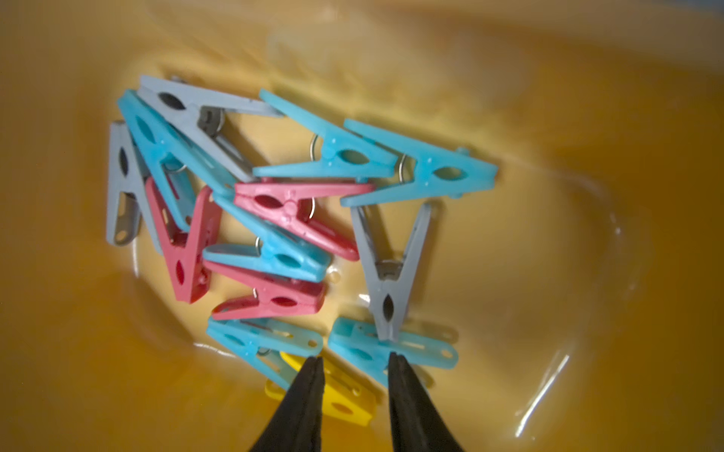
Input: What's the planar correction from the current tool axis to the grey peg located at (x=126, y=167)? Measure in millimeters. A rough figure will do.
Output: To center the grey peg located at (x=126, y=167) on the tool axis, the gripper moves 101 millimeters to the left and 59 millimeters up.
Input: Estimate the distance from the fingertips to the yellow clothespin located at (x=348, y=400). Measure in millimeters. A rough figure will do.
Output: 39 millimeters.
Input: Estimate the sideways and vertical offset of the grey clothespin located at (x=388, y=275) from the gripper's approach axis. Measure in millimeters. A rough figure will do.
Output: In the gripper's own frame, pointing the fingers straight at the grey clothespin located at (x=388, y=275) calls for a shift of 12 millimeters to the right and 23 millimeters up.
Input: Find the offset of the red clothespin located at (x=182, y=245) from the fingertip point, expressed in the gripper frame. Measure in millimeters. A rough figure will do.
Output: To get to the red clothespin located at (x=182, y=245): 79 millimeters to the left, 29 millimeters up and 35 millimeters forward.
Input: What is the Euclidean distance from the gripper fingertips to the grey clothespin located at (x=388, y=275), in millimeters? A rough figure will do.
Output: It measures 35 millimeters.
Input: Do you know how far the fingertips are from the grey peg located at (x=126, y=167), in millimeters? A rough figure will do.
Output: About 126 millimeters straight-line.
